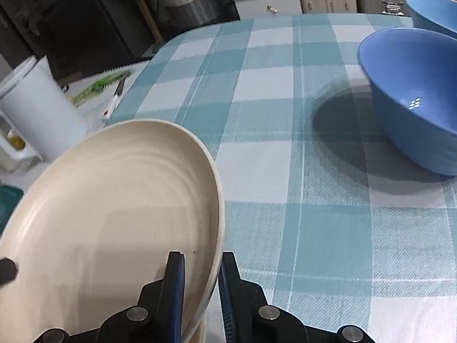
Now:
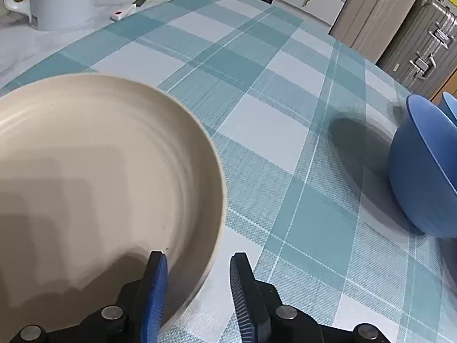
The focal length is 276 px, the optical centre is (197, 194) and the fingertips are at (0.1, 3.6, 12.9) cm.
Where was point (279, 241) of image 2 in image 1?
[288, 277]
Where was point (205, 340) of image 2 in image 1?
out of view
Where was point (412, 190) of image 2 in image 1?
[412, 148]
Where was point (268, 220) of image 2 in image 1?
[272, 261]
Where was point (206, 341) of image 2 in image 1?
out of view
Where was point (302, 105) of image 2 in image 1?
[277, 118]
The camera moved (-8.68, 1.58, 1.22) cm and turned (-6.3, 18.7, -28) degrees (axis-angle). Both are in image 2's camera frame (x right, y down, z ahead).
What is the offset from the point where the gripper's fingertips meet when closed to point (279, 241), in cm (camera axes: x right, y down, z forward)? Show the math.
Same point in image 1: (288, 277)
Lens distortion: small
With the camera's turn undone = (288, 277) rotated by (6.3, -18.7, 28) degrees = (158, 254)
Parallax in x = 158 - 279 = -121 px
Pixels from centre = 158 - 197 = -39 px
Depth = (focal length * move right - pixels from centre * move ahead) / parallax = (276 * (-8.68) - (-39) * 1.22) / (-121) = (-2395.68 - (-47.58)) / (-121) = -2348.1 / (-121) = 19.4 cm
Right of the camera ≈ 6.0 cm
Down from the camera ≈ 3.5 cm
From the fingertips = (right, down, depth) - fingertips = (6.0, 3.5, 19.4) - (0.1, 3.6, 12.9) = (5.9, -0.1, 6.5) cm
Between the fingers? no
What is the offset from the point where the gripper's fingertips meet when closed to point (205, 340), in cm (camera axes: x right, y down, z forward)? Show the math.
Same point in image 1: out of view, so can't triangulate
Estimated depth ≈ 14.8 cm
Right of the camera ≈ 0.5 cm
Down from the camera ≈ 8.8 cm
From the fingertips = (right, down, depth) - fingertips = (0.5, 8.8, 14.8) - (0.1, 3.6, 12.9) = (0.4, 5.2, 1.9) cm
Between the fingers? no
